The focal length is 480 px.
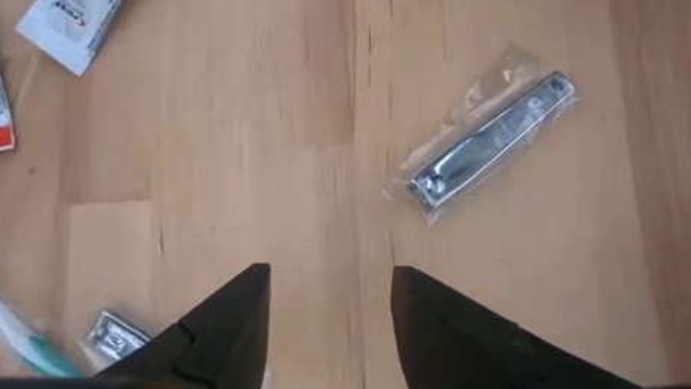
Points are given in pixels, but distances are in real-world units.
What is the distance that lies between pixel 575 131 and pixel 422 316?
151 millimetres

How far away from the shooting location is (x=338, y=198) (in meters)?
0.206

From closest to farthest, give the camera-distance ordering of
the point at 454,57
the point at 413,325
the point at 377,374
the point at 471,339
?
the point at 471,339 < the point at 413,325 < the point at 377,374 < the point at 454,57

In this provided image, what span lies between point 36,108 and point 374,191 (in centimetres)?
16.7

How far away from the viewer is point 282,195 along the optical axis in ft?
0.679

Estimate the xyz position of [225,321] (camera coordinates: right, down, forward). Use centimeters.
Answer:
(-1.9, 2.0, 7.4)

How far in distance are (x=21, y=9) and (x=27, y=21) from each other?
0.023 m

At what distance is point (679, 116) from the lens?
20.6 cm

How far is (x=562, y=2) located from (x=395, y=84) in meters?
0.079

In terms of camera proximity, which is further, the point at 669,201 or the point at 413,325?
the point at 669,201

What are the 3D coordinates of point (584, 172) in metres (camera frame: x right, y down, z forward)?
(0.095, -0.009, 0.204)

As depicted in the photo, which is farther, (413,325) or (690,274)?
(690,274)

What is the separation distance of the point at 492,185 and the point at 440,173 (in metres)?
0.024

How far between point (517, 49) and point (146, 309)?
0.194 m

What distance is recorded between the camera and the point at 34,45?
0.740 feet

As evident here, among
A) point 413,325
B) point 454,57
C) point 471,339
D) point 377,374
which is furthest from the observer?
point 454,57

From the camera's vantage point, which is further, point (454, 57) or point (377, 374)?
point (454, 57)

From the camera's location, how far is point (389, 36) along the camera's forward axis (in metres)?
0.217

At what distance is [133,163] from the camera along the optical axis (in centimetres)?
21.3

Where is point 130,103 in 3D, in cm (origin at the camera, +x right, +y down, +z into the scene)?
(-10.1, -4.3, 21.8)

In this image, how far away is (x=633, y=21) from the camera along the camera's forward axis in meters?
0.214

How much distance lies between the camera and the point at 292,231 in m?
0.204

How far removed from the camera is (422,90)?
213mm
